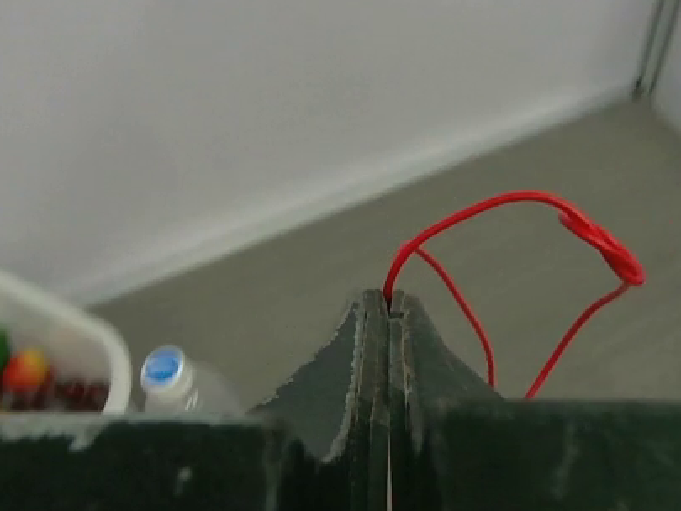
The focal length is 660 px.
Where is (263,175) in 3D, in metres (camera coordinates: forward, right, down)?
(0.790, -0.090, -0.095)

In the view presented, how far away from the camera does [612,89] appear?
935 millimetres

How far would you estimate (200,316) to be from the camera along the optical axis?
0.749 m

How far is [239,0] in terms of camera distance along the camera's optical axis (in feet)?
2.082

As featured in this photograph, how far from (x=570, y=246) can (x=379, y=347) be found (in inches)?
27.60

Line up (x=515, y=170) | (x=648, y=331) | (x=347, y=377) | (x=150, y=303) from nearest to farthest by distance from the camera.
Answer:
(x=347, y=377)
(x=648, y=331)
(x=150, y=303)
(x=515, y=170)

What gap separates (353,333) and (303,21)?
2.020ft

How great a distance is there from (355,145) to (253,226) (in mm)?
160

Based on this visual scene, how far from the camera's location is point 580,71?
0.893m

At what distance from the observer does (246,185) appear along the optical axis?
79.0cm

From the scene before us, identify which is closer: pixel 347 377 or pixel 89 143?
pixel 347 377

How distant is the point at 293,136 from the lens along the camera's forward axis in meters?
0.769

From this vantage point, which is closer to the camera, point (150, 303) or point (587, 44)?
point (150, 303)

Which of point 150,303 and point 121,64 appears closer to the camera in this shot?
point 121,64

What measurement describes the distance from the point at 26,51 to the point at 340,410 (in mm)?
611

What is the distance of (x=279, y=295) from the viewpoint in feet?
2.485

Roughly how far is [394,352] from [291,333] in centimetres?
62.4

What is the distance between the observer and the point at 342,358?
10.2 cm

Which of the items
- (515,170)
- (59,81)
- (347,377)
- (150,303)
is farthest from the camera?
(515,170)

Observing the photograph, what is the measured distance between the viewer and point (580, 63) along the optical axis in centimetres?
88.2

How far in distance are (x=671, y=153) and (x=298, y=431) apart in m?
0.895

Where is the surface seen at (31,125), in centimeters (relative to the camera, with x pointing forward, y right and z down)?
(64.0, -28.9, -12.3)

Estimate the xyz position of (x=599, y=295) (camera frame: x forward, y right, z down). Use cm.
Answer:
(70.9, 28.6, 4.4)
